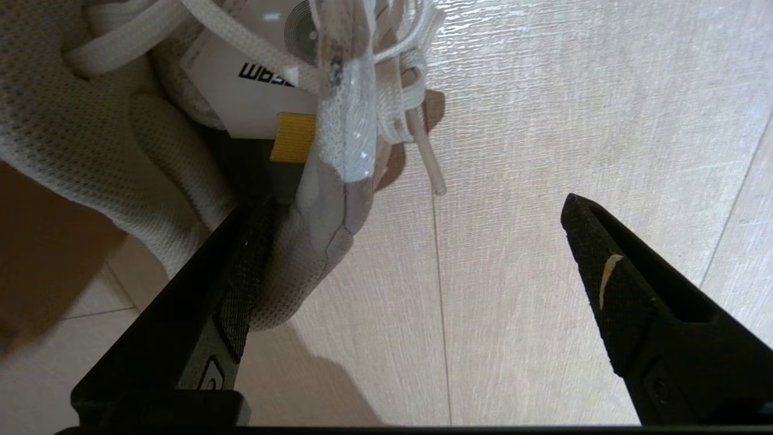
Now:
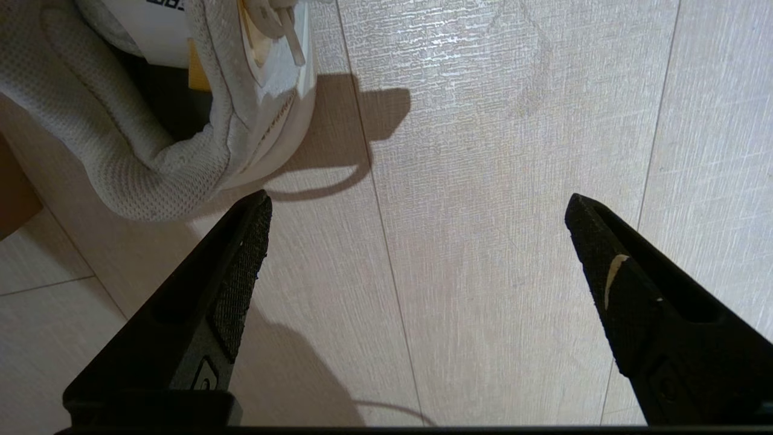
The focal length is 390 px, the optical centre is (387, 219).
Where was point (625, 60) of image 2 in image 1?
[725, 109]
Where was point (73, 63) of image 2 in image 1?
[158, 155]
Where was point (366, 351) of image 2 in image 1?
[405, 385]
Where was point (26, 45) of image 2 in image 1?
[118, 154]
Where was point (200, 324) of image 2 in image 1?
on the gripper
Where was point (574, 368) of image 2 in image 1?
[612, 405]
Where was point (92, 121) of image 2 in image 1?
[176, 220]
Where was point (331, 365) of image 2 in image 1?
[368, 396]
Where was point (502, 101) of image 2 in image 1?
[584, 149]
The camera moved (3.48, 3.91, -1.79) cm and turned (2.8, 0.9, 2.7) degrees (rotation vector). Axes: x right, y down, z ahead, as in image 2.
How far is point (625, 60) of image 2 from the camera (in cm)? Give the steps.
Same point in image 1: (725, 109)
Lens distortion: small
With the camera's turn undone = (725, 109) rotated by (-2.8, -0.9, -2.7) degrees = (705, 115)
Disparity in x = 705 - 625 = 80 px
Pixels from centre = 705 - 387 = 318 px
Depth = (focal length * move right - pixels from centre * move ahead) / disparity = (390 * 3.48 - 318 * (-1.79)) / 80 = (1357.2 - (-569.22)) / 80 = 1926.42 / 80 = 24.1 cm
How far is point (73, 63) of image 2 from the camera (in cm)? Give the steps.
Same point in image 1: (158, 155)
Lens distortion: small
With the camera's turn undone = (158, 155) rotated by (-2.8, -0.9, -2.7) degrees = (149, 185)
Disparity in y = 185 - 63 = 122 px
Pixels from centre = 185 - 219 = -34 px
Depth = (focal length * move down - pixels from centre * move ahead) / disparity = (390 * 3.91 - (-34) * (-1.79)) / 122 = (1524.9 - 60.86) / 122 = 1464.04 / 122 = 12.0 cm
